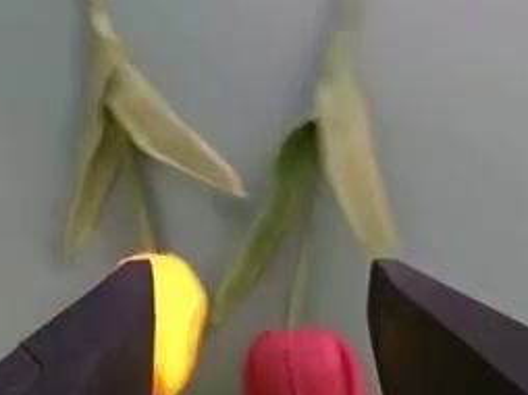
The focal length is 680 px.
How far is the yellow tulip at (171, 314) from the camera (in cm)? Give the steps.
Real size ≈ 4.0 cm
Endpoints: (160, 254), (185, 387)
Size in the image = √((185 − 160)² + (387 − 254)²) = 135 px
Distance from the camera = focal length × real size / size in the image = 680 × 4.0 / 135 = 20.1 cm
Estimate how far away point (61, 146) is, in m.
0.263
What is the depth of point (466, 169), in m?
0.226
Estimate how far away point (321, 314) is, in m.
0.212
